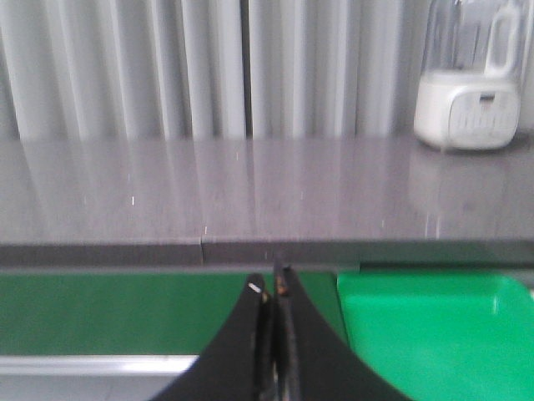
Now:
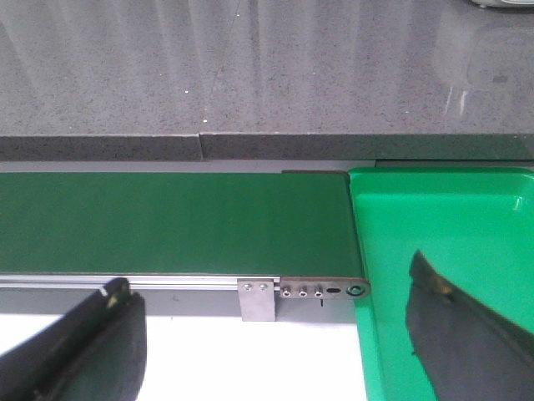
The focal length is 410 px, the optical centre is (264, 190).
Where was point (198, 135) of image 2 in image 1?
[200, 242]
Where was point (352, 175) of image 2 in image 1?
[339, 278]
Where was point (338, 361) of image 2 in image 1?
out of view
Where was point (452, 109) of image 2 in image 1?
[422, 221]
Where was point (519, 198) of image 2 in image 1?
[495, 302]
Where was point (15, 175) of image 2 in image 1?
[29, 275]
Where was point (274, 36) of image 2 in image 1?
[268, 171]
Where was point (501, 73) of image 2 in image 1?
[463, 196]
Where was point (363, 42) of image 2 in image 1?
[343, 175]
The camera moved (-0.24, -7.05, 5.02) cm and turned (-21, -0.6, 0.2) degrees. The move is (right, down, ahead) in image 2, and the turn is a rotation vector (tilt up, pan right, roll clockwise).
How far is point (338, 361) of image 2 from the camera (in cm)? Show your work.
Match in image 1: out of view, so can't triangulate
Depth ≈ 38.4 cm
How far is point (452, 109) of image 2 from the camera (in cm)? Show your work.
Match in image 1: (422, 221)
Lens distortion: small
Corrected for the turn = (422, 221) rotated by (21, 0.6, -0.2) degrees = (433, 66)
Shift in y = 66 - 109 = -43 px
Pixels from centre = 66 - 190 = -124 px
Depth = (focal length · move down - pixels from centre · move ahead) / shift = (410 · (-7.05) - (-124) · 5.02) / (-43) = (-2890.5 - (-622.48)) / (-43) = -2268.02 / (-43) = 52.7 cm
